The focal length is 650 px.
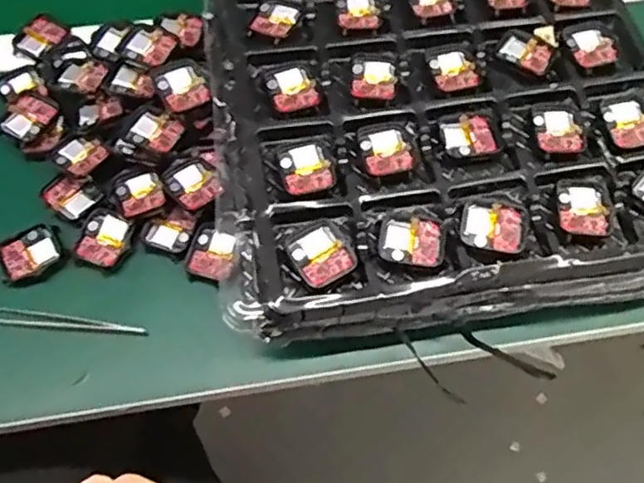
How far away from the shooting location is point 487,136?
459 mm

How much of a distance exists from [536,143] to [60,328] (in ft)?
1.17

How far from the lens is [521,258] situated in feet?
1.34

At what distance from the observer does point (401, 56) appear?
487mm

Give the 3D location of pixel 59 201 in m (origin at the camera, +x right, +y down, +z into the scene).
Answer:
(-0.196, -0.030, 0.492)

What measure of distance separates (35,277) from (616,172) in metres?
0.42

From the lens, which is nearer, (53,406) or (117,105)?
(53,406)

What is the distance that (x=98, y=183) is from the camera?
49.5 centimetres

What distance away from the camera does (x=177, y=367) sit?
17.76 inches

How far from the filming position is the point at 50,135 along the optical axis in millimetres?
517

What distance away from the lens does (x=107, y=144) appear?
0.50 m

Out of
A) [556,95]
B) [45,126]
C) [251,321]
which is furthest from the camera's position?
[45,126]

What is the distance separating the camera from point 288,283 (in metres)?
0.41

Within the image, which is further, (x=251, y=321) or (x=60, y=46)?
(x=60, y=46)

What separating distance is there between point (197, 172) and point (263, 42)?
109 millimetres

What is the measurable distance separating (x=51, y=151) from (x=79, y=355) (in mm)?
165

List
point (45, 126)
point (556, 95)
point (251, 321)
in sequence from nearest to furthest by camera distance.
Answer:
point (251, 321)
point (556, 95)
point (45, 126)

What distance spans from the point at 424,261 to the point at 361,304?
0.05 m

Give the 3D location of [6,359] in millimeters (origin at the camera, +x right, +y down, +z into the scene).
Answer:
(-215, 80, 449)

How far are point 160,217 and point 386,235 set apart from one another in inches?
6.77

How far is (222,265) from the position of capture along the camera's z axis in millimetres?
470

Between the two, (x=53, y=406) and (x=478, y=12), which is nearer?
(x=53, y=406)

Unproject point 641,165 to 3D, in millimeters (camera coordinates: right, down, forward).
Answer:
(222, -53, 449)
